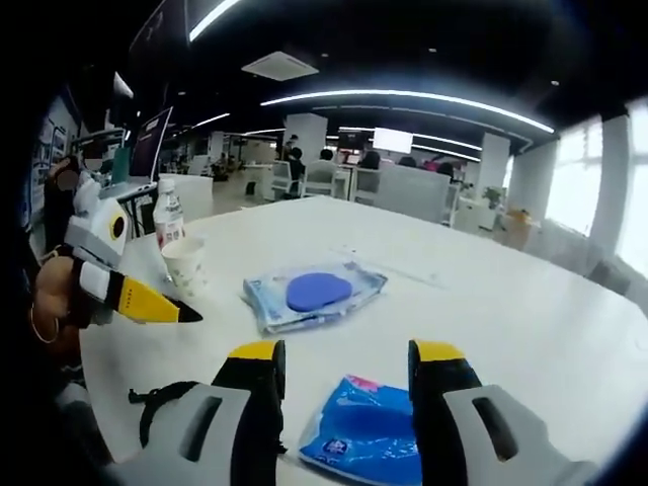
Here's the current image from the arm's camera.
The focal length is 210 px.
When you look at this photo, can you tell me which of the two, the point at x=453, y=99 or the point at x=448, y=108, is positioned farther away from the camera that took it? Answer: The point at x=448, y=108 is the farther one.
Camera distance of the point at x=453, y=213? (Unit: meters) Answer: Estimated at 2.22 meters.
Checking: how far is the point at x=398, y=93 from my camera right now? (Unit: meters) Answer: Depth: 3.16 meters.
